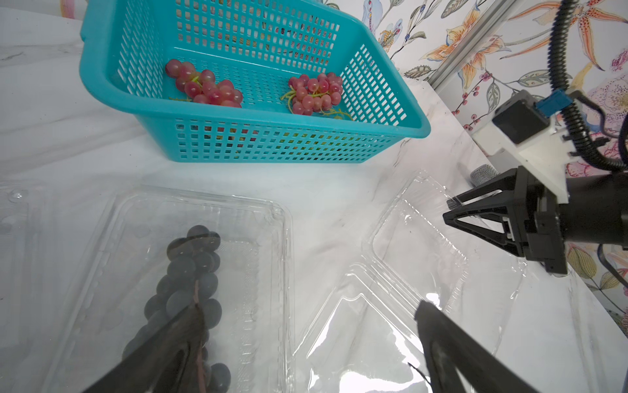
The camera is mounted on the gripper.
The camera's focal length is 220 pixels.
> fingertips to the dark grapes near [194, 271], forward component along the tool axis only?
5.8 centimeters
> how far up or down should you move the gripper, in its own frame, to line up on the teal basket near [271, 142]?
up by 2.4 centimeters
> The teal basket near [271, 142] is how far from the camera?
23.8 centimeters
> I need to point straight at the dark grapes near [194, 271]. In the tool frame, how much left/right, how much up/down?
left by 8.6 centimeters / down by 3.5 centimeters
